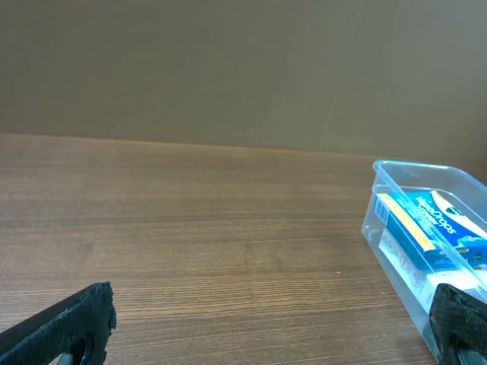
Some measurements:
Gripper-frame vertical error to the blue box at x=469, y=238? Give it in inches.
down by 4.8 in
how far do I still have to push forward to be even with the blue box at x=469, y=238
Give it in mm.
~199 mm
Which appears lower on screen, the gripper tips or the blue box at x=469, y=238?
the gripper tips
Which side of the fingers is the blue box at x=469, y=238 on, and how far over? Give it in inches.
right by 7.7 in
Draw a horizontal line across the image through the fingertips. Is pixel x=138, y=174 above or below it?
above
